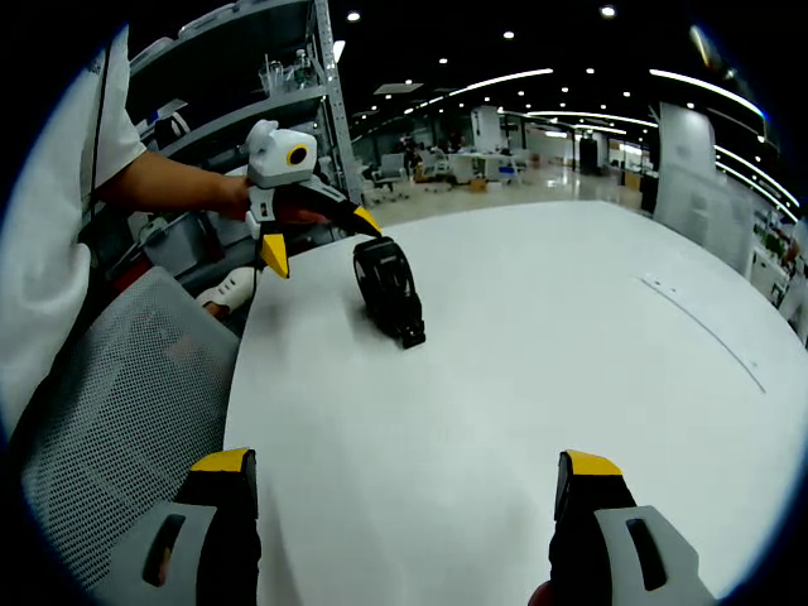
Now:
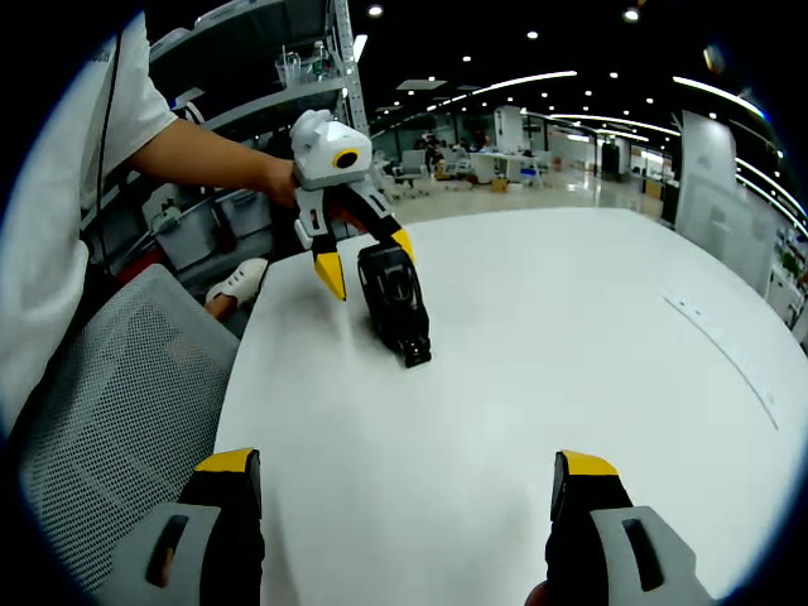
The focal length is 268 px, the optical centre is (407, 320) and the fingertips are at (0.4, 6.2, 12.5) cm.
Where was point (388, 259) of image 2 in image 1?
[382, 252]
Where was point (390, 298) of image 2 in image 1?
[387, 286]
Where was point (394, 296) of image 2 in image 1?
[390, 283]
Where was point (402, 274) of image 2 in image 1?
[396, 264]
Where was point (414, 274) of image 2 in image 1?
[406, 264]
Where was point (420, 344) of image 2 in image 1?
[415, 327]
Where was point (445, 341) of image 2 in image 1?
[439, 329]
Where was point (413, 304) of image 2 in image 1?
[406, 291]
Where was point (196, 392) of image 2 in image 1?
[200, 388]
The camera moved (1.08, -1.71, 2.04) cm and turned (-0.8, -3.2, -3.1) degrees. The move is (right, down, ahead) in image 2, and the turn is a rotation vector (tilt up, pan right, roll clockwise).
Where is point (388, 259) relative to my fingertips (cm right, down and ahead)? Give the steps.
Same point in image 1: (382, 252)
Lens distortion: small
Corrected for the turn = (382, 252) rotated by (0.8, 3.2, 3.1) degrees = (401, 247)
Shift in x = 401 - 388 = 13 px
Pixels from centre = 401 - 407 = -6 px
Depth = (focal length * move right - pixels from centre * move ahead) / shift = (268 * 1.08 - (-6) * 2.04) / 13 = (289.44 - (-12.24)) / 13 = 301.68 / 13 = 23.2 cm
Right of the camera = (x - centre x) * depth / focal length = (388 - 407) * 23.2 / 268 = -1.6 cm
Down from the camera = (y - centre y) * depth / focal length = (259 - 320) * 23.2 / 268 = -5.3 cm
From the fingertips = (right, down, depth) - fingertips = (-1.6, -5.3, 23.2) - (0.4, 6.2, 12.5) = (-2.0, -11.5, 10.7) cm
If I closed now, would that point be between the fingertips? no
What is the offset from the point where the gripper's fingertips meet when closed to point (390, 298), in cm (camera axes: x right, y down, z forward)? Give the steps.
Same point in image 1: (387, 286)
Lens distortion: small
Corrected for the turn = (387, 286) rotated by (0.8, 3.2, 3.1) degrees = (404, 282)
Shift in y = 282 - 298 = -16 px
Pixels from centre = 282 - 320 = -38 px
Depth = (focal length * move down - pixels from centre * move ahead) / shift = (268 * (-1.71) - (-38) * 2.04) / (-16) = (-458.28 - (-77.52)) / (-16) = -380.76 / (-16) = 23.8 cm
Right of the camera = (x - centre x) * depth / focal length = (390 - 407) * 23.8 / 268 = -1.5 cm
Down from the camera = (y - centre y) * depth / focal length = (298 - 320) * 23.8 / 268 = -2.0 cm
From the fingertips = (right, down, depth) - fingertips = (-1.5, -2.0, 23.8) - (0.4, 6.2, 12.5) = (-1.9, -8.2, 11.3) cm
If I closed now, would that point be between the fingertips? no
